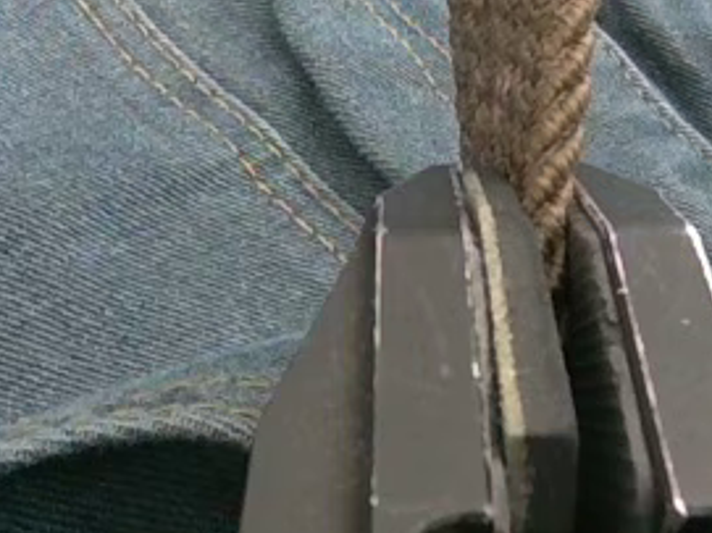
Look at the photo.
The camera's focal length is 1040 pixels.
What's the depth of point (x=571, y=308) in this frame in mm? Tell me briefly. Looks like 73mm.
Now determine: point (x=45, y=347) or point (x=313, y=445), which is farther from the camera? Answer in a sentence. Point (x=45, y=347) is further away.
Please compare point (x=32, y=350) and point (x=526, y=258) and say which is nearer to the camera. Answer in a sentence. The nearer one is point (x=526, y=258).
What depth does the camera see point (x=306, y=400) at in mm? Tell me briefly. Around 66mm.
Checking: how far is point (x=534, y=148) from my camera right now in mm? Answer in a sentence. The depth is 79mm.
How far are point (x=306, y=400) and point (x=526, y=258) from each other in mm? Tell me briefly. Estimated: 19mm.
